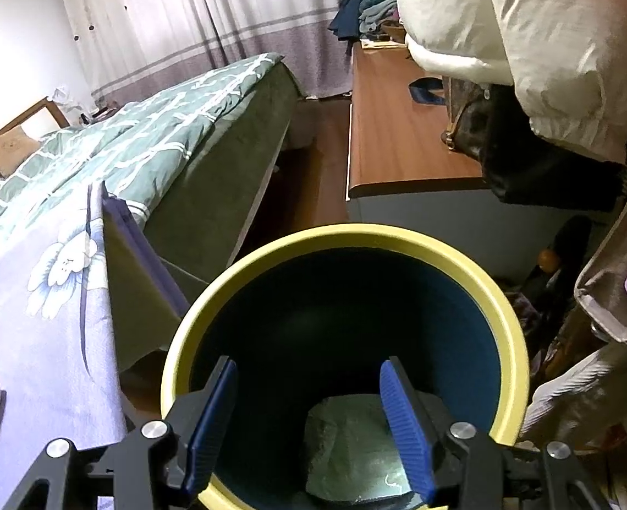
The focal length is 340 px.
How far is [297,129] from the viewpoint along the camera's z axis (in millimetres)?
2367

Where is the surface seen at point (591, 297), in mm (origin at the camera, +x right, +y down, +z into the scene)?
(243, 31, 219)

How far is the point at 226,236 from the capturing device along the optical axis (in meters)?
1.03

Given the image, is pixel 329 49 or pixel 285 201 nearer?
pixel 285 201

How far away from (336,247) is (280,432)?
0.696 feet

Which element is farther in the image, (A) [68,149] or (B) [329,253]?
(A) [68,149]

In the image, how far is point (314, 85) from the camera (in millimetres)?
2600

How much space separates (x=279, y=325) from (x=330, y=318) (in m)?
0.05

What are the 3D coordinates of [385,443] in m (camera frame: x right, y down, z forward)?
(0.086, 0.217, 0.344)

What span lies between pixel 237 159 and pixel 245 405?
3.346ft

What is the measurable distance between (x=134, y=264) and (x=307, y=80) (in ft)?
8.50

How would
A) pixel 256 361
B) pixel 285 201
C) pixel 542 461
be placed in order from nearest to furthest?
1. pixel 542 461
2. pixel 256 361
3. pixel 285 201

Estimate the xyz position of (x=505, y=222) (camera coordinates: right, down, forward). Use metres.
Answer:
(0.348, -0.064, 0.544)

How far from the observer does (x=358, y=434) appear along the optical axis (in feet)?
1.18

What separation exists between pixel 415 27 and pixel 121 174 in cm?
90.2

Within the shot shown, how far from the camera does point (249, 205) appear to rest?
1.20 metres

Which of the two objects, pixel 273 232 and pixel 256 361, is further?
pixel 273 232

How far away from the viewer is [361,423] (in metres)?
0.37

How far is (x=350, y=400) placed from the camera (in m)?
0.39

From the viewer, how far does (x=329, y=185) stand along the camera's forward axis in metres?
1.73

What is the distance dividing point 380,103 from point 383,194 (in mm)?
414

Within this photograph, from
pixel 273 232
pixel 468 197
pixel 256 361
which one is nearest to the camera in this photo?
pixel 256 361

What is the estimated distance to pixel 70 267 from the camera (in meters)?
0.24
